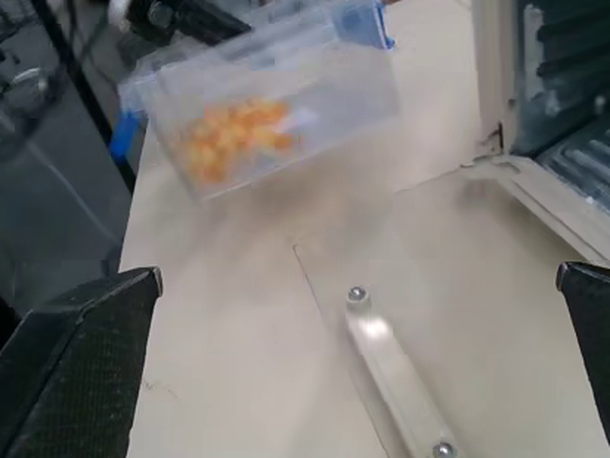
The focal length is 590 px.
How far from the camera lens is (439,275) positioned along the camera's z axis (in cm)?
36.0

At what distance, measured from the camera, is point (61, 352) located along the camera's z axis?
6.9 cm

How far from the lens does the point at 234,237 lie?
1.470 ft

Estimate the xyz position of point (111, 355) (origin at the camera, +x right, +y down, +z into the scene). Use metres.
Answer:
(-0.027, 0.018, 0.082)

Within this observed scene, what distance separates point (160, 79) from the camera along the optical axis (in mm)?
364

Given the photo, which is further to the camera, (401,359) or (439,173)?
(439,173)

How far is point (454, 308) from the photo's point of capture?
33.4 centimetres

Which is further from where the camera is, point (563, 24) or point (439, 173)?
point (439, 173)

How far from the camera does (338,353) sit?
12.95 inches

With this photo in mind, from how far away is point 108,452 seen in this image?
0.080 m

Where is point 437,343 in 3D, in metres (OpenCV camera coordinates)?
(0.073, 0.063, 0.316)

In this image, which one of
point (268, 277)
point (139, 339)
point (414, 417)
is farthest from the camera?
point (268, 277)

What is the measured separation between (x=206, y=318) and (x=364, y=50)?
0.207 meters

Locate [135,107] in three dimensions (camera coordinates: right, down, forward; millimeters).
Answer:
(-106, -77, 374)

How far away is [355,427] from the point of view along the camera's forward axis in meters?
0.288

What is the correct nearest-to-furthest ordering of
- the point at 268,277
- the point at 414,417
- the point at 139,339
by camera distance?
the point at 139,339, the point at 414,417, the point at 268,277

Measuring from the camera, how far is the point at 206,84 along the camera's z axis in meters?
0.373

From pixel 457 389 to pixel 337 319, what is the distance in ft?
0.289

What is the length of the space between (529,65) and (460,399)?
0.636 feet

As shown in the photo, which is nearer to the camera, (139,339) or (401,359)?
(139,339)

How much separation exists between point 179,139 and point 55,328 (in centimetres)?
32.4

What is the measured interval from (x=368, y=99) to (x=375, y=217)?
8.4cm

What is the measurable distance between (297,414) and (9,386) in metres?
0.255
